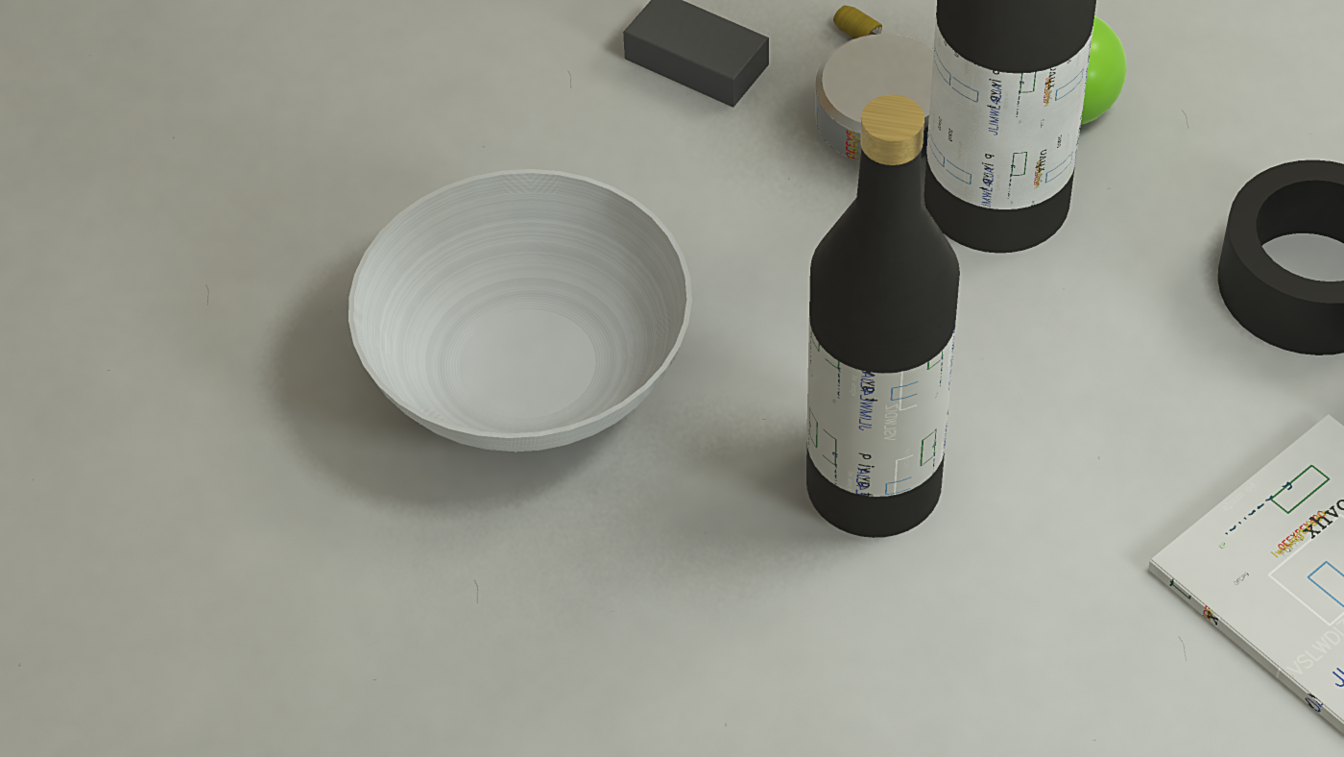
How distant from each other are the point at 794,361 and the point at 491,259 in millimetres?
189

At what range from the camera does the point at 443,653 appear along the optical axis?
5.008 ft

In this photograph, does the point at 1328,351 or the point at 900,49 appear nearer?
the point at 1328,351

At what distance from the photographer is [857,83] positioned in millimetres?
1723

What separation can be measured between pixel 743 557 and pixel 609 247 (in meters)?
0.214

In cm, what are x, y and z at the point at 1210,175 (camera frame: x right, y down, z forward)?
(32.6, -12.3, 171.7)

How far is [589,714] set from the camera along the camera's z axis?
4.926 ft

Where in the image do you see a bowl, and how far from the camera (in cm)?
(520, 308), 166.3 cm

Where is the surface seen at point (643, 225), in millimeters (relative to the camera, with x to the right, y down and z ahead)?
(-16, -88, 1633)

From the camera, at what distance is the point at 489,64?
70.42 inches

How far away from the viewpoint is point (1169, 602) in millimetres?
1534

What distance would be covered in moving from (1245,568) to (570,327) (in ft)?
1.349

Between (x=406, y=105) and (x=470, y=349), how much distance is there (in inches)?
7.99

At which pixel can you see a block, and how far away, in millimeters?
[697, 49], 1756 millimeters

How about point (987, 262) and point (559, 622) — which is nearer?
point (559, 622)

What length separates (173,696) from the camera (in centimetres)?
151.5

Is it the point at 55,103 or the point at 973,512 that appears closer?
the point at 973,512

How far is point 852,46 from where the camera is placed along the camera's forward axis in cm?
174.2

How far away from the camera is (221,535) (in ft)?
5.174
